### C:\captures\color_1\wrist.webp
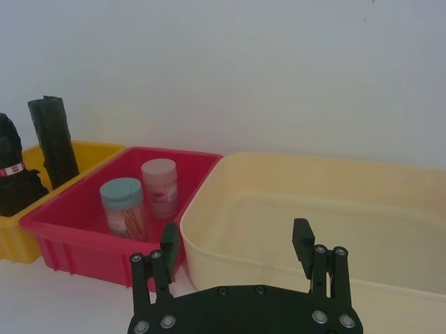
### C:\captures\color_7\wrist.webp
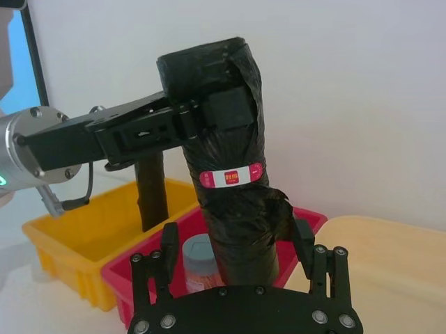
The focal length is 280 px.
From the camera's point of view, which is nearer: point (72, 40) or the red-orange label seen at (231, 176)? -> the red-orange label seen at (231, 176)
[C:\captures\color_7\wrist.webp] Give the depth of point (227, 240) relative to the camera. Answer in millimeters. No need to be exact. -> 178 millimetres
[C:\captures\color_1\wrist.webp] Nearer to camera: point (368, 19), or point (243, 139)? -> point (368, 19)
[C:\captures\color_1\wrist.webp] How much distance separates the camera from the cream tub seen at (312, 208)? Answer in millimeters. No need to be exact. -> 446 millimetres
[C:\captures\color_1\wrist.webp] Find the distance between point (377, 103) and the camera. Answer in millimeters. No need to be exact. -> 453 millimetres
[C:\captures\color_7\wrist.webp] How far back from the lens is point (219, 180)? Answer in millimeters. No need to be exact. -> 159 millimetres
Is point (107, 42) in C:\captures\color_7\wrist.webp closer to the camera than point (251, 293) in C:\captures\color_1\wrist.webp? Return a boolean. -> false
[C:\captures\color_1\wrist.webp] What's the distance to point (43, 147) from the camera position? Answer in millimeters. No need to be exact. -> 445 millimetres
